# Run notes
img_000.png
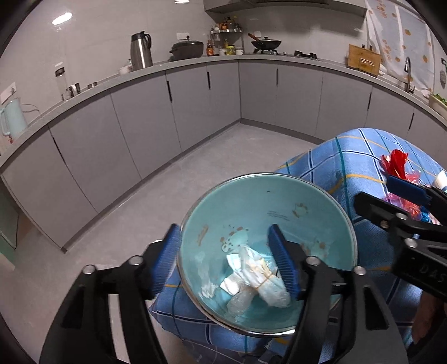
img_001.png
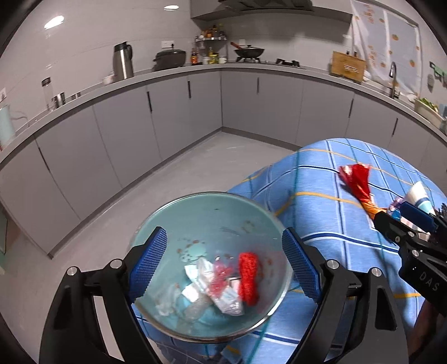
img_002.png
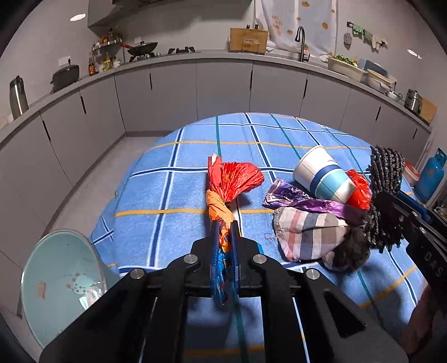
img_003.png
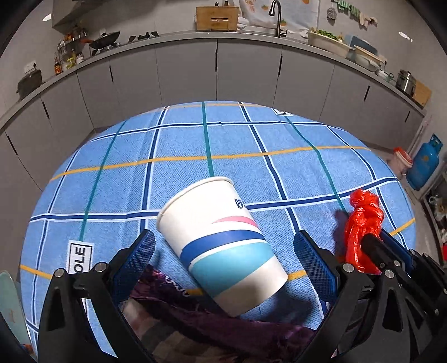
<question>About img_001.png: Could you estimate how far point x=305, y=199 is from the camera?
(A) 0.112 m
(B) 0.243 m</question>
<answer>(B)</answer>
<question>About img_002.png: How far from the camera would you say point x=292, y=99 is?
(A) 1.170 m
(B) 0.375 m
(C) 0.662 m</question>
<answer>(A)</answer>
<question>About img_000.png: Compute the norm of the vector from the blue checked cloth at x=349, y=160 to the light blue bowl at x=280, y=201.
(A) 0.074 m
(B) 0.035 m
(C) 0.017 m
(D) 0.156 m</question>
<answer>(D)</answer>
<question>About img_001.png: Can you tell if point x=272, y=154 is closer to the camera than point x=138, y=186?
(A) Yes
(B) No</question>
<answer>(B)</answer>
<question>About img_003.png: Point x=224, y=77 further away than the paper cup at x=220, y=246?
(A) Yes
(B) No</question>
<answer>(A)</answer>
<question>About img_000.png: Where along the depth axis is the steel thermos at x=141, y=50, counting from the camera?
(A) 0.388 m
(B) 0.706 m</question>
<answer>(B)</answer>
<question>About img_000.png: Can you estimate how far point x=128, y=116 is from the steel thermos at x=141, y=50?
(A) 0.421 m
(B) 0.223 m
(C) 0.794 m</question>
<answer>(A)</answer>
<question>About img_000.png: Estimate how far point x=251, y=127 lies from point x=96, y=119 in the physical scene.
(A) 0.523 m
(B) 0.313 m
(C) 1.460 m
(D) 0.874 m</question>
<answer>(C)</answer>
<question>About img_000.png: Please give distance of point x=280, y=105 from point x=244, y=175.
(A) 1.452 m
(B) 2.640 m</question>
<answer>(A)</answer>
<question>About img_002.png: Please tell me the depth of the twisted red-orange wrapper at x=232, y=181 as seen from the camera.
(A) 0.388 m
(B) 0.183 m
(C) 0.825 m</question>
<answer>(B)</answer>
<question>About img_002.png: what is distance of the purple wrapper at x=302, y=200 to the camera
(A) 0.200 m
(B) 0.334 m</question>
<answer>(A)</answer>
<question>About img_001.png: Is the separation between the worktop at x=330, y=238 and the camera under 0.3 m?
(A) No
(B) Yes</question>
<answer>(B)</answer>
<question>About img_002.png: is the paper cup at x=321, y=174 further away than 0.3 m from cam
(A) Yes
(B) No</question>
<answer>(B)</answer>
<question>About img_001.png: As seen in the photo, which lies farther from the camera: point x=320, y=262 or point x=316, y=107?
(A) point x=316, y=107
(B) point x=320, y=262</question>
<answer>(A)</answer>
